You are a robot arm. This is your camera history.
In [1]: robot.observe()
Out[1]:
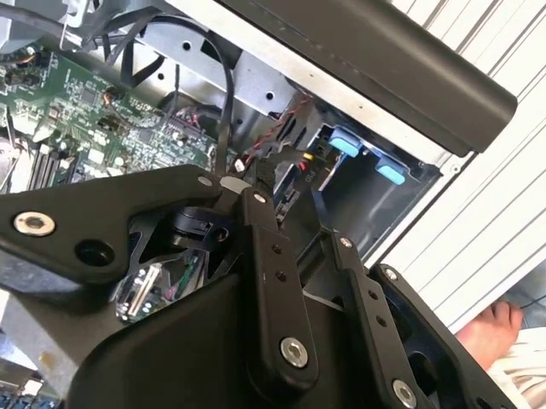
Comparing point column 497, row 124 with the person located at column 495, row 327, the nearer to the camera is point column 497, row 124.
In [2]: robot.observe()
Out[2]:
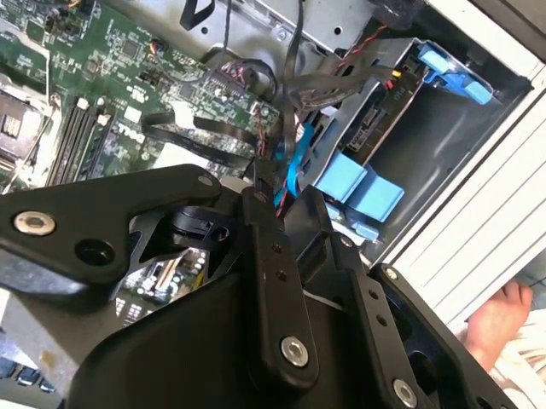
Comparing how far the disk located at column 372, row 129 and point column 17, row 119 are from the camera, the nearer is the disk located at column 372, row 129.
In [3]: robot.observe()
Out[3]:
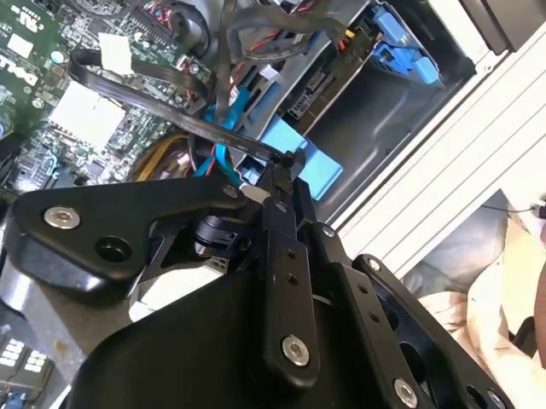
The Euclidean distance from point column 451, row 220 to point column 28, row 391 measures 50.3 cm.
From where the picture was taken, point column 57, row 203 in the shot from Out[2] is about 7.1 cm away.
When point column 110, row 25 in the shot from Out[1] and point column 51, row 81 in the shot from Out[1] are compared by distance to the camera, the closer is point column 110, row 25 in the shot from Out[1].
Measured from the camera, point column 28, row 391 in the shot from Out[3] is 27.7 cm away.
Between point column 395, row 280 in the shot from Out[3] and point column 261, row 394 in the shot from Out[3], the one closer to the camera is point column 261, row 394 in the shot from Out[3].
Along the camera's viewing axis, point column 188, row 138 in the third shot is 23.7 cm out.
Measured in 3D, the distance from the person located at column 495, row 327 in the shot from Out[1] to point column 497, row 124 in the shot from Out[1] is 59.3 cm.
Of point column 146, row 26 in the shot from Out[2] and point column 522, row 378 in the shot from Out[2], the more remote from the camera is point column 522, row 378 in the shot from Out[2].
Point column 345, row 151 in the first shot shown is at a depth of 18.1 cm.
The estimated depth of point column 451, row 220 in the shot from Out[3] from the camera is 46.1 cm.
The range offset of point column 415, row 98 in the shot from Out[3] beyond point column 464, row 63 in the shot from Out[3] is 3.4 cm.
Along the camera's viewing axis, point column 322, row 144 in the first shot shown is 18.9 cm out.
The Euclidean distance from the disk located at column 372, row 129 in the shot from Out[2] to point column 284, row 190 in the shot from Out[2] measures 8.8 cm.
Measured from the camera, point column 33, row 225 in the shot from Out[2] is 6.4 cm away.
